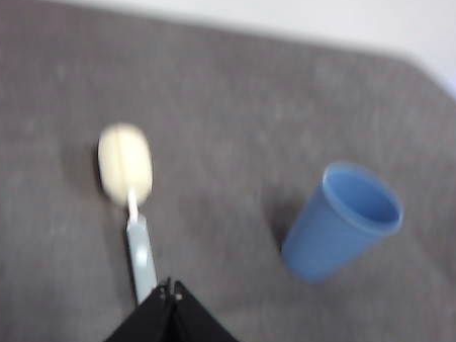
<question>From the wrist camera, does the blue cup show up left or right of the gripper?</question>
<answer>right</answer>
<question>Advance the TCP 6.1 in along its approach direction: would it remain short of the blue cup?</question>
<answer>yes</answer>
